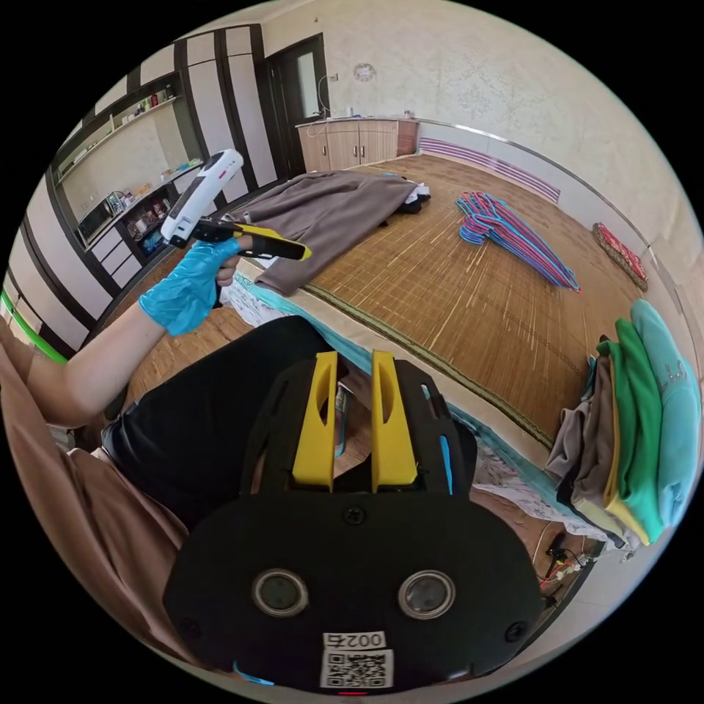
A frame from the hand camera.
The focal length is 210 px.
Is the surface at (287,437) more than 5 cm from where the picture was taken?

yes

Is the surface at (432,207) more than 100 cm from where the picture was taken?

no

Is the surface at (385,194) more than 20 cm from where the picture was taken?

yes

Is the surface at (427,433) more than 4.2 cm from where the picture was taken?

yes

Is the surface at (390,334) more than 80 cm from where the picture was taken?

no

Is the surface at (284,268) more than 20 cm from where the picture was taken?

yes

